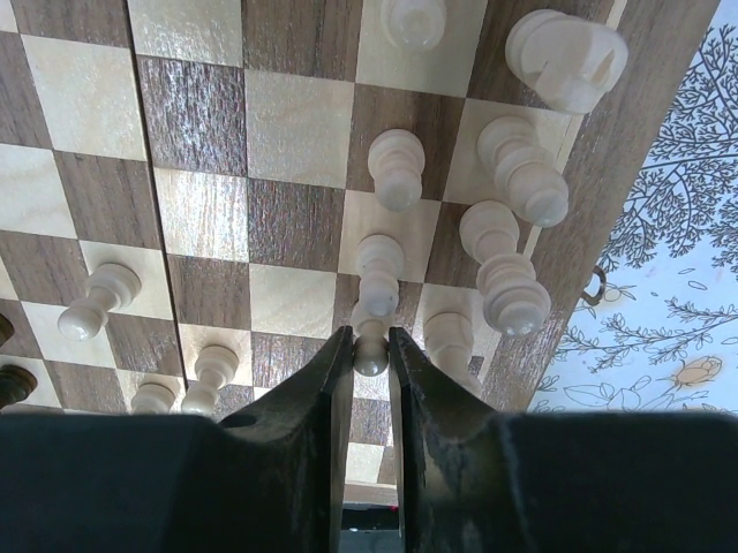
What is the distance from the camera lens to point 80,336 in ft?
0.452

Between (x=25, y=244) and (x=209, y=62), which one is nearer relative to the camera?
(x=209, y=62)

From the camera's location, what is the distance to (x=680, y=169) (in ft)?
0.508

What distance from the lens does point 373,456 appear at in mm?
212

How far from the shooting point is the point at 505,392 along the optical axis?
18.5cm

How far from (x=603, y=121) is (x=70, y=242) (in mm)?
170

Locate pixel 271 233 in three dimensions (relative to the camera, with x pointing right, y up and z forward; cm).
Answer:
(-3.3, 1.6, 14.6)

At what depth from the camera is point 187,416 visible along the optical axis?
0.034 metres

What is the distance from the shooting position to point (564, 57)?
0.283ft

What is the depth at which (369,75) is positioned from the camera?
11.8 cm

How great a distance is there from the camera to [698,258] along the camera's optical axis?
0.572 ft

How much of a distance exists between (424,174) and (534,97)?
36 mm

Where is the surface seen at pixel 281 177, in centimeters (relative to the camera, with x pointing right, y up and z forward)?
(-2.7, 3.1, 13.5)

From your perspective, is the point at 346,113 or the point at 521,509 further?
the point at 346,113

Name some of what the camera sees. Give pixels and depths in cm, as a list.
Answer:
- pale pawn (370, 360): 13.7 cm

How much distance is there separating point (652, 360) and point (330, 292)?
153 mm

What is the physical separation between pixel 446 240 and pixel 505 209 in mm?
21

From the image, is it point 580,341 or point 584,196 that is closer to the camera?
point 584,196
